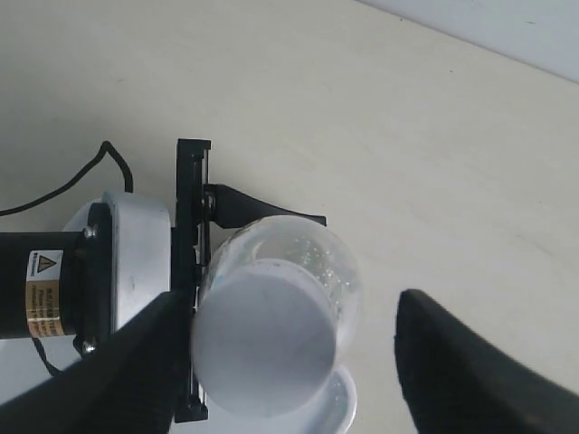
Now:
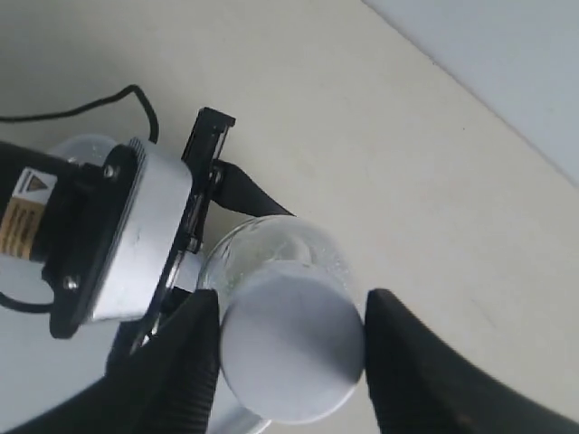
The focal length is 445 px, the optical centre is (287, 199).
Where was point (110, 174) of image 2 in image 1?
[90, 233]
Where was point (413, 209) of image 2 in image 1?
[422, 168]
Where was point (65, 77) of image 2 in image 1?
[56, 154]
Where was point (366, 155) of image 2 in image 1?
[358, 131]
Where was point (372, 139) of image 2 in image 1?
[359, 114]
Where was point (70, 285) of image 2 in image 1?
[88, 349]
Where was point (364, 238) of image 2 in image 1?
[381, 212]
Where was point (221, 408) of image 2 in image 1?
on the gripper
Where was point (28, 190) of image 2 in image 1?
[39, 271]
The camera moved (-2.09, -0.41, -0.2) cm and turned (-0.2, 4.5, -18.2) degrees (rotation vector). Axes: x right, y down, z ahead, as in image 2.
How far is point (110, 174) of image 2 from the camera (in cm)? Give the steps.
Match in image 1: (90, 233)
Lens distortion: small
Corrected for the turn = (90, 233) rotated by (0.2, -4.5, 18.2) degrees = (47, 161)
Disparity in x = 47 − 110 = -63 px
Pixels from centre = 47 − 287 = -240 px
Depth = (focal length × move right − pixels from centre × move ahead) / disparity = (445 × (-2.09) − (-240) × (-0.2)) / (-63) = (-930.05 − 48) / (-63) = -978.05 / (-63) = 15.5 cm
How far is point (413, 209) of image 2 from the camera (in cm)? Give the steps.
Match in image 1: (422, 168)
Lens distortion: small
Corrected for the turn = (422, 168) rotated by (0.2, -4.5, 18.2) degrees = (388, 205)
Disparity in x = 388 − 413 = -25 px
Pixels from centre = 388 − 287 = 101 px
Depth = (focal length × move right − pixels from centre × move ahead) / disparity = (445 × (-2.09) − 101 × (-0.2)) / (-25) = (-930.05 − (-20.2)) / (-25) = -909.85 / (-25) = 36.4 cm
